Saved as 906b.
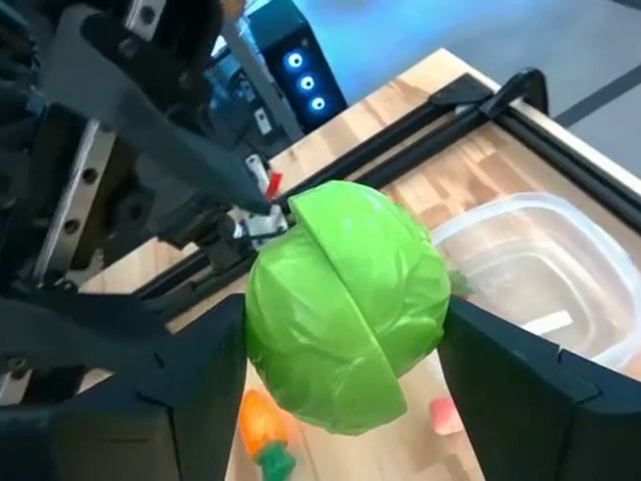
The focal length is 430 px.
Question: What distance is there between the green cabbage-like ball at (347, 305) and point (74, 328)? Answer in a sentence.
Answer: The distance separating the green cabbage-like ball at (347, 305) and point (74, 328) is roughly 9.5 cm.

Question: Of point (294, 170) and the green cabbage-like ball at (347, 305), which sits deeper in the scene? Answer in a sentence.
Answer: Of point (294, 170) and the green cabbage-like ball at (347, 305), the camera is farther from point (294, 170).

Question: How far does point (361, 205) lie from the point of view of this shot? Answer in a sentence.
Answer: In this image, the depth of point (361, 205) is roughly 9.4 cm.

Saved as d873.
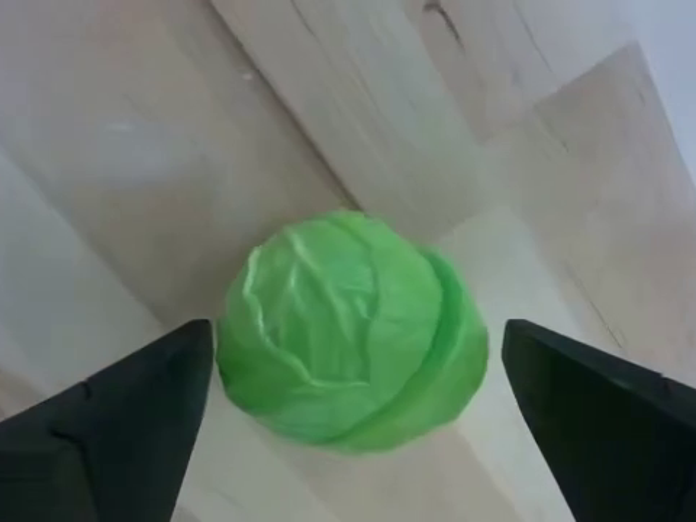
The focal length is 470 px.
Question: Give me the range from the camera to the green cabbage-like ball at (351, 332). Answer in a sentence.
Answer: From the lens, the green cabbage-like ball at (351, 332) is about 8.7 cm away.

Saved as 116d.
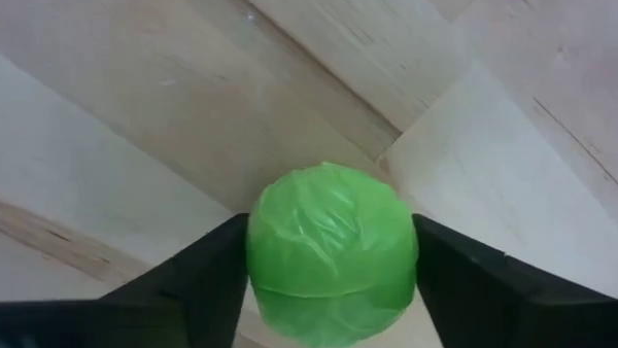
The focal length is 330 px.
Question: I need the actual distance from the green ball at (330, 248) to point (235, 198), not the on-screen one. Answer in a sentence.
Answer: A string stretched from the green ball at (330, 248) to point (235, 198) would measure 4.7 cm.

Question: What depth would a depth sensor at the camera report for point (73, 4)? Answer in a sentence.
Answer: Measured from the camera, point (73, 4) is 8.7 cm away.

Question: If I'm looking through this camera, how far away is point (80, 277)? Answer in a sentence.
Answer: The distance between the lens and point (80, 277) is 12.1 cm.

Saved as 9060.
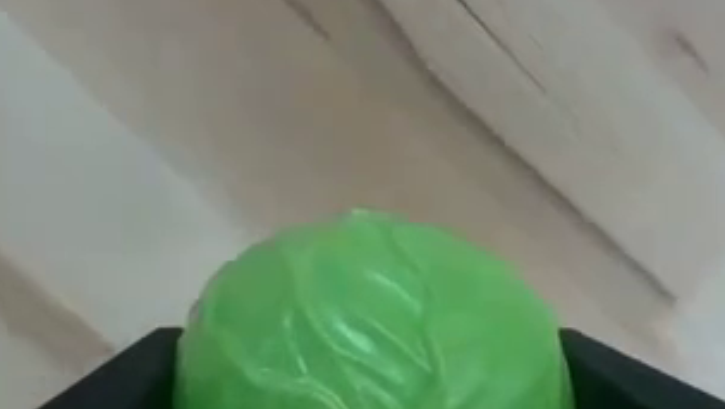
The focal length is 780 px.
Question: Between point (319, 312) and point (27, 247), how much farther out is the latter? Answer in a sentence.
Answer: The depth of point (27, 247) exceeds that of point (319, 312) by 9.8 cm.

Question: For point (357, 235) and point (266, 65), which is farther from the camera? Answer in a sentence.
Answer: As for point (357, 235) and point (266, 65), the farther away is point (266, 65).

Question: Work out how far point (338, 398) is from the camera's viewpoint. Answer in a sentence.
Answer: The estimated depth of point (338, 398) from the camera is 7.7 cm.

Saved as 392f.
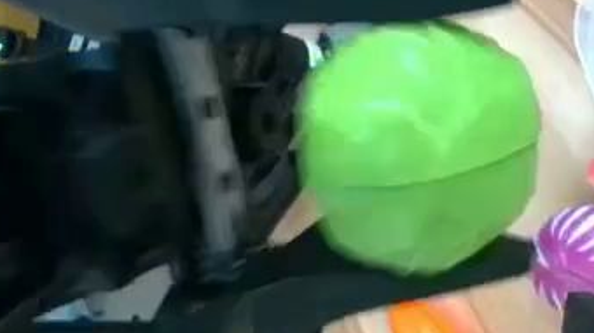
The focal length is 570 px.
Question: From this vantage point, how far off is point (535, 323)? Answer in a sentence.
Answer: Measured from the camera, point (535, 323) is 30.4 cm away.

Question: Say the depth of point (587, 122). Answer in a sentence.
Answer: From the lens, point (587, 122) is about 30.0 cm away.

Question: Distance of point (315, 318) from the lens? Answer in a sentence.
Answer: Point (315, 318) sits 13.9 cm from the camera.

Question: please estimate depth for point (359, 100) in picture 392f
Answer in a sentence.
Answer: The scene depth at point (359, 100) in picture 392f is 10.4 cm.

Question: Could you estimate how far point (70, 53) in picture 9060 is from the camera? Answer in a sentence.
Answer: Measured from the camera, point (70, 53) in picture 9060 is 16.9 cm away.

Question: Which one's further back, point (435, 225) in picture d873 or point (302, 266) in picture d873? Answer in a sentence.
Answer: Of the pair point (435, 225) in picture d873 and point (302, 266) in picture d873, the one farther out is point (435, 225) in picture d873.

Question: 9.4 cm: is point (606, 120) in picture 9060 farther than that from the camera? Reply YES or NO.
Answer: YES

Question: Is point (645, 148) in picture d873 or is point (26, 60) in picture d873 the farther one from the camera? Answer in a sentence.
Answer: Between point (645, 148) in picture d873 and point (26, 60) in picture d873, the one lying at greater depth is point (645, 148) in picture d873.

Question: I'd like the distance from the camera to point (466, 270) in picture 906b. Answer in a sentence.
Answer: The range from the camera to point (466, 270) in picture 906b is 42.9 cm.

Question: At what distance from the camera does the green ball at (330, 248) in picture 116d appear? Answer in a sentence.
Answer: The green ball at (330, 248) in picture 116d lies at roughly 7.9 cm from the camera.

